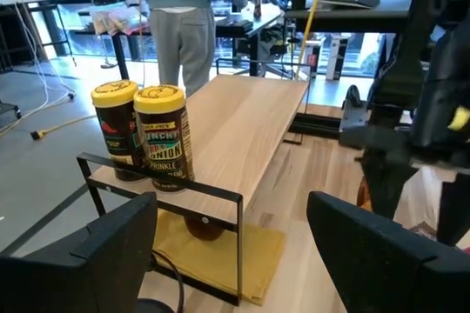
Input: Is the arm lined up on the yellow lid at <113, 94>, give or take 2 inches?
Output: No.
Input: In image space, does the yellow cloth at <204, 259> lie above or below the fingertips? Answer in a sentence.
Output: In the 2D image, the yellow cloth at <204, 259> is below the fingertips.
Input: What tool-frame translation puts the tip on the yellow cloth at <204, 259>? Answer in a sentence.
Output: Using the gripper's own axes, the move from the fingertips to the yellow cloth at <204, 259> is 0.3 inches left, 8.5 inches down and 9.2 inches forward.
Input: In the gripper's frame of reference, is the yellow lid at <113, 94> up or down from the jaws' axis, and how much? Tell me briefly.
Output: Shift 0.9 inches up.
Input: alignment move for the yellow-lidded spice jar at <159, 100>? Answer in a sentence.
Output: Getting the TCP in line with the yellow-lidded spice jar at <159, 100> takes 1.9 inches left and 0.8 inches up.
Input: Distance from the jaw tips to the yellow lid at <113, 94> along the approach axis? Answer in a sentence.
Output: The axial distance from the jaws to the yellow lid at <113, 94> is 7.1 inches.
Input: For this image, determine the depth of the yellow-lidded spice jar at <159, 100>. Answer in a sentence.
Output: The distance from the camera to the yellow-lidded spice jar at <159, 100> is 10.0 inches.
